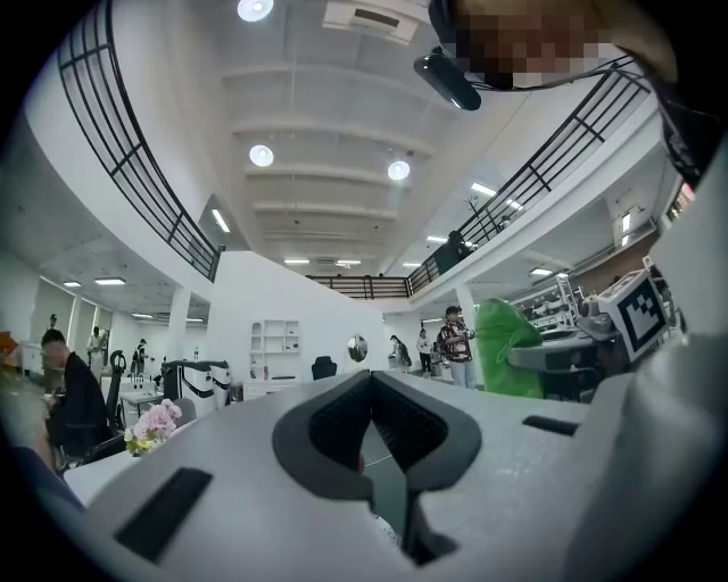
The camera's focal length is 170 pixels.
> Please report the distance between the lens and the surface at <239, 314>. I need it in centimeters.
296.5 centimeters
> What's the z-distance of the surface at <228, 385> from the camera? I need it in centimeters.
224.8 centimeters
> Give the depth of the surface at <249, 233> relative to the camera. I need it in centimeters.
485.9 centimeters
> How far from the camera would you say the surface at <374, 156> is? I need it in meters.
4.126 meters
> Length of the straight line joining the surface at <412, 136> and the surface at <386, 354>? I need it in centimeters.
552.1 centimeters
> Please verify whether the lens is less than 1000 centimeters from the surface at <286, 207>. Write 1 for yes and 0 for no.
1
